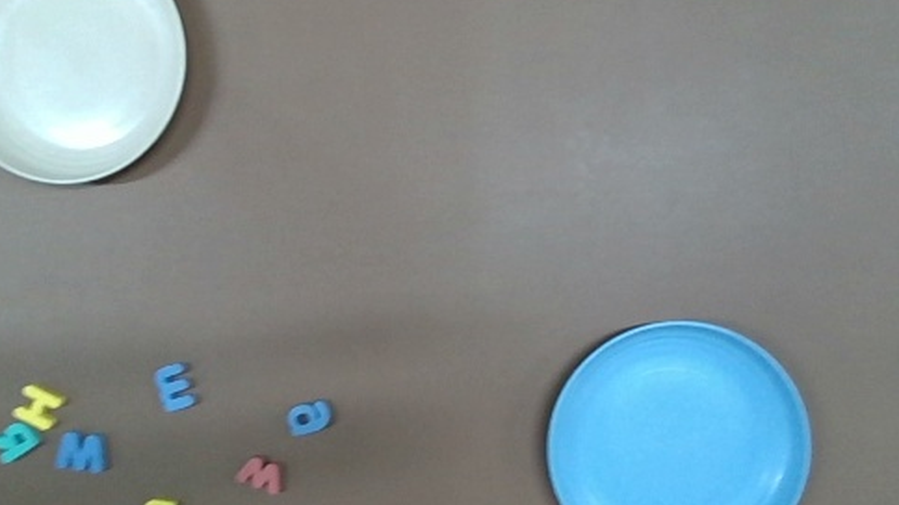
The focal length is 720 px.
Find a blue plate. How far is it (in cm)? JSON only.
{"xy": [680, 426], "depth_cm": 56.6}
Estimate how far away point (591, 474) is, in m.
0.569
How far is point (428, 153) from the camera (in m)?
0.571
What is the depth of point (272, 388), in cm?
58.6
